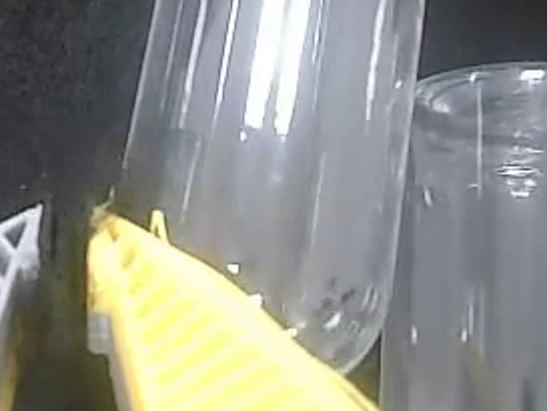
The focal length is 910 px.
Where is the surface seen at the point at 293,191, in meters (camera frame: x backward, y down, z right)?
(-0.132, -0.002, 0.003)

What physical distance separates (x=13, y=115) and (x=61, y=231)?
0.021 metres

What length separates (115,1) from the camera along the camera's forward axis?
0.514ft

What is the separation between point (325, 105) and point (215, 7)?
0.074 ft

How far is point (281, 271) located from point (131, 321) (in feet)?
0.087

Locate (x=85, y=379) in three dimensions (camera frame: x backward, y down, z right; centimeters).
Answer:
(-14.1, 2.7, -2.9)

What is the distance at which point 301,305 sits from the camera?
0.130m

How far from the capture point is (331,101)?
5.28 inches

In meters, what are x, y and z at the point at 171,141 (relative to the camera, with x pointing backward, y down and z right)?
(-0.137, -0.010, -0.015)

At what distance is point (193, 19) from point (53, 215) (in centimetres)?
3.9

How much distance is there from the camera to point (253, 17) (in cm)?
13.5

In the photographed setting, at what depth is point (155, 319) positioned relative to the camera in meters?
0.111

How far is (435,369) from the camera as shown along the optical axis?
143 millimetres

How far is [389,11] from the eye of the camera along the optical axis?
139 mm

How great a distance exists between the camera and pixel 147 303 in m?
0.114

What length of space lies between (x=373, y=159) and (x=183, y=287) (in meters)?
0.037

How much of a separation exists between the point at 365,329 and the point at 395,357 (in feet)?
0.044

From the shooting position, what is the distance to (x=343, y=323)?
0.435 feet
